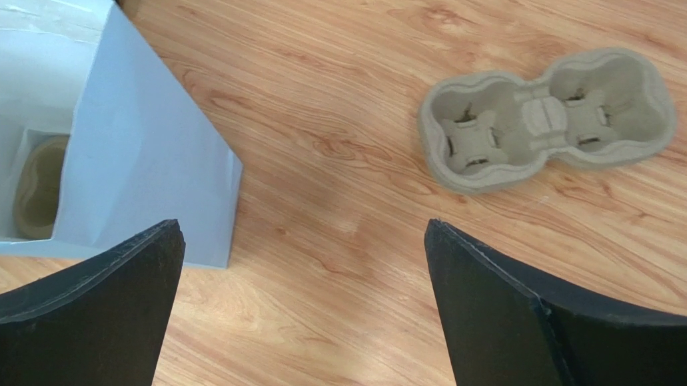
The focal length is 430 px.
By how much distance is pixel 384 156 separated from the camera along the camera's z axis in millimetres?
452

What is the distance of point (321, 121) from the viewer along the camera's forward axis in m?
0.459

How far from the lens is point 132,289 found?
10.4 cm

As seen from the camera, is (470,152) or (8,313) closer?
(8,313)

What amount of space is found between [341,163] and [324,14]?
0.584 feet

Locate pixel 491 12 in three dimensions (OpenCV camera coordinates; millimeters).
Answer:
(163, -200, 486)

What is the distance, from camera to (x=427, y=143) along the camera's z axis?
0.391 meters

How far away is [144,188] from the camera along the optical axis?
23.3cm

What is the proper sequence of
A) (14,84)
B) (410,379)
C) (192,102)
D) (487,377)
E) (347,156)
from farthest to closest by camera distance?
(347,156)
(410,379)
(14,84)
(192,102)
(487,377)

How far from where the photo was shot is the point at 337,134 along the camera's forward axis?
1.498 ft

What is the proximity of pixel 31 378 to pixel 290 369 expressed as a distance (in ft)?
1.215

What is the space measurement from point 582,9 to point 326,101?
298mm

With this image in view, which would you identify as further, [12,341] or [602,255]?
[602,255]

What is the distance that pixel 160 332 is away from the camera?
0.408 ft

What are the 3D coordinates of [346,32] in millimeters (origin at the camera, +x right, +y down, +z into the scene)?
(2, -181, 481)

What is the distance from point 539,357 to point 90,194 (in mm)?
185

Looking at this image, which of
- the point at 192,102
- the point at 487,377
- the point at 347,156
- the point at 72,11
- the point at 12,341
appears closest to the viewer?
the point at 12,341

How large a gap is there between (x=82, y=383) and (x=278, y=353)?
13.83 inches

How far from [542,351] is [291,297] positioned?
36.1cm

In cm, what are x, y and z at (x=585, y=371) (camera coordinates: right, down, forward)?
(3.6, 2.7, 6.8)

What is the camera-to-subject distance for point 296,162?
17.71 inches

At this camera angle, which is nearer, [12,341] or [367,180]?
[12,341]

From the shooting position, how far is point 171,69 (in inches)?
18.50
